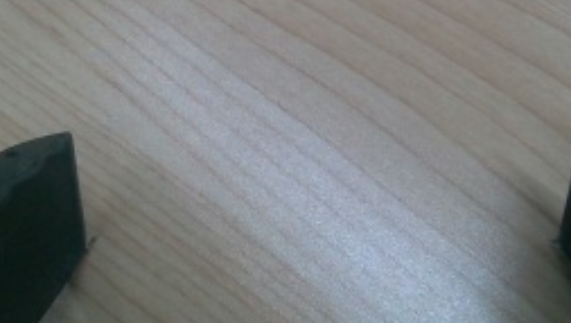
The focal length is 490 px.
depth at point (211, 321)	92 mm
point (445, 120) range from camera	108 mm
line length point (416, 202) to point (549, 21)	60 mm
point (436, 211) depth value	100 mm
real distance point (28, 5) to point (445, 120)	104 mm
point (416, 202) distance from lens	101 mm
